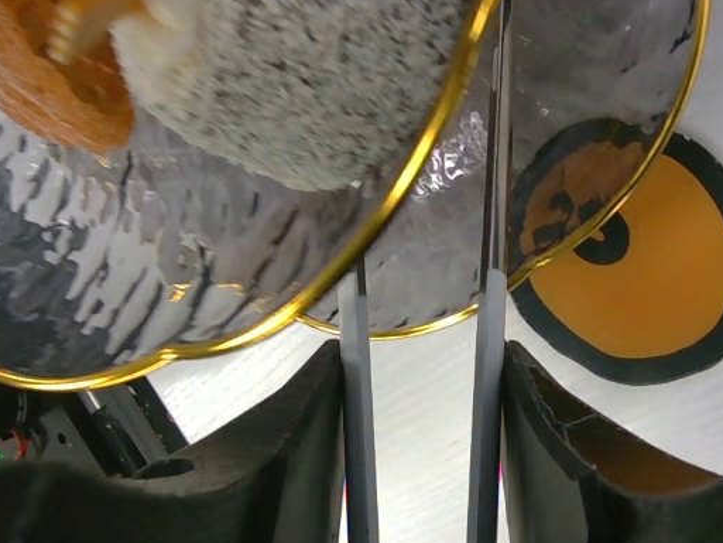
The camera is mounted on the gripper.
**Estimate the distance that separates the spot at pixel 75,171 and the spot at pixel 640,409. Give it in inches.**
7.3 in.

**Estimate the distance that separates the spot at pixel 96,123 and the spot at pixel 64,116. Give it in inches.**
0.3 in.

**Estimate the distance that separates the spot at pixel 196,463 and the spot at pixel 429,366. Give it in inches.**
6.8 in.

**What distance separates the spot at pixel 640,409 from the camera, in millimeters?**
205 mm.

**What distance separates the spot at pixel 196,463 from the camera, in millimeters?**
77 mm.

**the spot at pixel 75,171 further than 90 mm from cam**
Yep.

